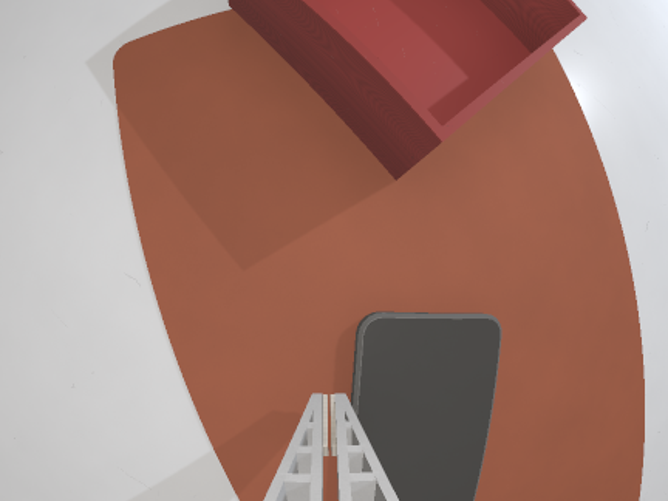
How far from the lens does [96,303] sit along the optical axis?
138 mm

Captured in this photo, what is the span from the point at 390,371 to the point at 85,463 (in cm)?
15.9

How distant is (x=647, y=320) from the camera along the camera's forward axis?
0.594 ft

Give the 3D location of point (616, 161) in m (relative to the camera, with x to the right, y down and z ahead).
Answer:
(0.188, -0.058, 0.184)

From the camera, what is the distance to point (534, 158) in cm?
17.2

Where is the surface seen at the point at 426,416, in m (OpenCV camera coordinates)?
(0.041, 0.074, 0.146)

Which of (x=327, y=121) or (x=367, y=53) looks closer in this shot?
(x=367, y=53)

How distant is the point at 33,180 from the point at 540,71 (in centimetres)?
29.2

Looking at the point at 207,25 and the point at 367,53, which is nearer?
the point at 367,53

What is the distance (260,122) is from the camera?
0.501 ft

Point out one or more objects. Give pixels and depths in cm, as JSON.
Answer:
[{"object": "bin", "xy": [408, 22], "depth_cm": 16.4}, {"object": "phone", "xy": [429, 408], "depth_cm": 14.6}]

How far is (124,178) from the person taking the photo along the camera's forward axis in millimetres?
144

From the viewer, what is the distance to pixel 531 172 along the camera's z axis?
6.72 inches

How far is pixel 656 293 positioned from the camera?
18.4cm

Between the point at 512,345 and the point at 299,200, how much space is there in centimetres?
12.6

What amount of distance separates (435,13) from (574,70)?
0.354 feet

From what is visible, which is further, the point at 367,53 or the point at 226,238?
the point at 226,238

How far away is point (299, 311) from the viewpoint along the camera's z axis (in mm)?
150
